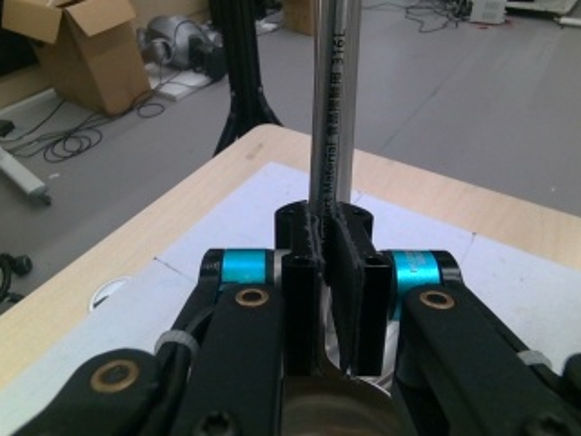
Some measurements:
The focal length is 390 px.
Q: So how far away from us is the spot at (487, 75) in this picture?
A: That's 218.8 centimetres.
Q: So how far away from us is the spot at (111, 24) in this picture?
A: That's 168.3 centimetres.
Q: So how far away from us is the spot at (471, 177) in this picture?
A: That's 151.8 centimetres.
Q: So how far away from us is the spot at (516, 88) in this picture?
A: That's 206.0 centimetres.
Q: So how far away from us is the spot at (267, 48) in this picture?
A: That's 265.5 centimetres.
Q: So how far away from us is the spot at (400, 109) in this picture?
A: That's 194.1 centimetres.
